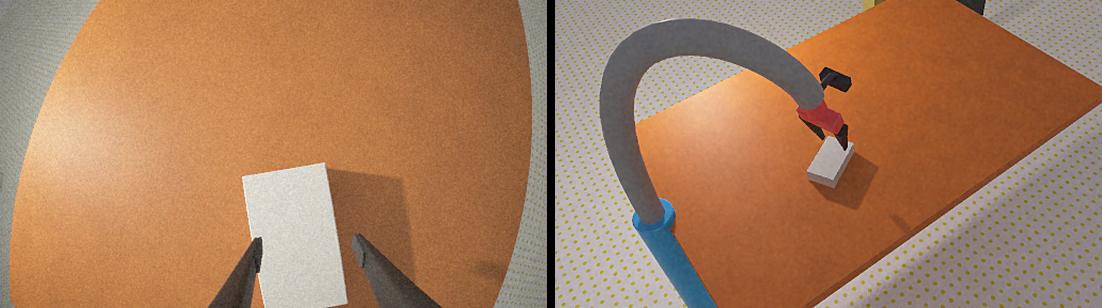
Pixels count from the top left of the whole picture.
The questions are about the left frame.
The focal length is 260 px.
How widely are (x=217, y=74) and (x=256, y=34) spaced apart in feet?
0.20

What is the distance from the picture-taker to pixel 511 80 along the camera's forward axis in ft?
0.70

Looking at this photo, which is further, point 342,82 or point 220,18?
point 220,18

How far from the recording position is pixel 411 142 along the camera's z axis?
0.722 feet

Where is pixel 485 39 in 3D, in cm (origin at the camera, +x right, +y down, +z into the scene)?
(27.2, -15.1, 22.8)

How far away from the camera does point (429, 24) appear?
240 millimetres

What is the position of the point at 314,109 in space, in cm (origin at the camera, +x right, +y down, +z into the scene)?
(3.9, -4.2, 23.7)

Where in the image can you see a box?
(296, 239)

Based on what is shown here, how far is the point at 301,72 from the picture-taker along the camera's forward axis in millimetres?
246

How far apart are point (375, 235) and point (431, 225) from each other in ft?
0.19

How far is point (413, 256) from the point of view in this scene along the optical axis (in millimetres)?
201

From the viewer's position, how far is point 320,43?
9.82 inches

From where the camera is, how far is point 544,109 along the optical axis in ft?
2.65

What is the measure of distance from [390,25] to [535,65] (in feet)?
5.03

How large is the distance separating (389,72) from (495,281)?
0.26m

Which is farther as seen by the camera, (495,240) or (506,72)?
(506,72)

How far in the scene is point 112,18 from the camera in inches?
11.92
